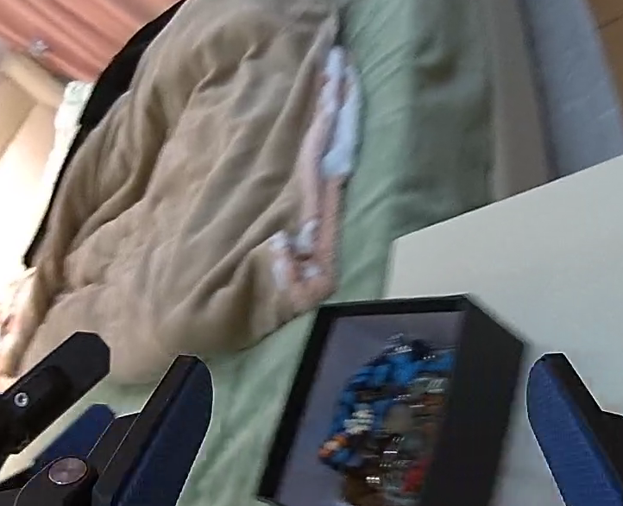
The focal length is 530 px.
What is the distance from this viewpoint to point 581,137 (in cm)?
85.5

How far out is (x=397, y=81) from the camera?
0.534 m

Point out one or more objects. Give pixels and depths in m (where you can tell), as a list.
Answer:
- box (471, 452): 0.212 m
- bracelet (383, 377)

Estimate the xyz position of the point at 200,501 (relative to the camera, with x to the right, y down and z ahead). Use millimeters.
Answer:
(-97, 208, 408)

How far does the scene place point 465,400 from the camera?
21.3 centimetres

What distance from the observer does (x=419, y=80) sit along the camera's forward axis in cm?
53.8

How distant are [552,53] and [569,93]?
0.149 meters

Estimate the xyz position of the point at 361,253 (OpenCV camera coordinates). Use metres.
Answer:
(0.040, 0.000, 0.420)

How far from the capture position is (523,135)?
2.280ft

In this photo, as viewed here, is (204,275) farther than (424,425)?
Yes

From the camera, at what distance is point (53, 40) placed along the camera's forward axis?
2.037 m

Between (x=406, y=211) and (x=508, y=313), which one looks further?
(x=406, y=211)

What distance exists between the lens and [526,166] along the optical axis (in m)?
0.662

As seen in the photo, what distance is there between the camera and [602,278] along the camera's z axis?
23.7 cm

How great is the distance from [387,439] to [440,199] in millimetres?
266

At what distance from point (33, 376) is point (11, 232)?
218.0cm

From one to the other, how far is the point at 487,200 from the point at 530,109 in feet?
1.012

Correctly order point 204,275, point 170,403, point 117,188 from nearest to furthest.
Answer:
point 170,403, point 204,275, point 117,188
